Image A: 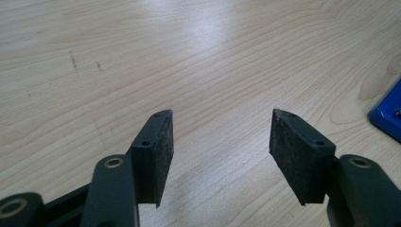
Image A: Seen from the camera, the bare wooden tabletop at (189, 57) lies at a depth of 21cm.
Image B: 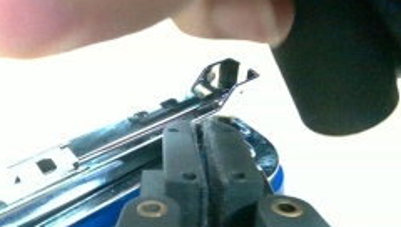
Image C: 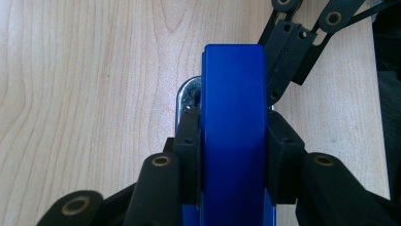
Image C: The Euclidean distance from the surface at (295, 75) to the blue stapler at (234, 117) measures 4cm.
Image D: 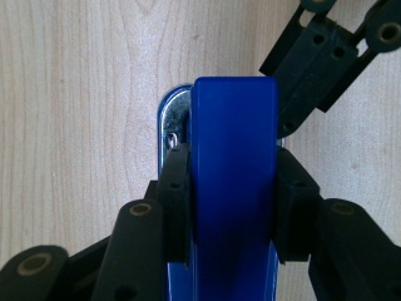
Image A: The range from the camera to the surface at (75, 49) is 22cm.
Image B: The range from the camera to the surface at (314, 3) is 7cm.
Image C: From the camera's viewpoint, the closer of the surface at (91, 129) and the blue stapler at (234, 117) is the blue stapler at (234, 117).
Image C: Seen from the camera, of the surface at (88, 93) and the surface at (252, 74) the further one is the surface at (88, 93).
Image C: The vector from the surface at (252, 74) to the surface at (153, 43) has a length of 10cm.
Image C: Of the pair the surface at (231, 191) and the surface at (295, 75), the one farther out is the surface at (295, 75).
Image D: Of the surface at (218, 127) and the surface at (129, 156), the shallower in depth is the surface at (218, 127).
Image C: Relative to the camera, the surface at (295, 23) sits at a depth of 9cm.
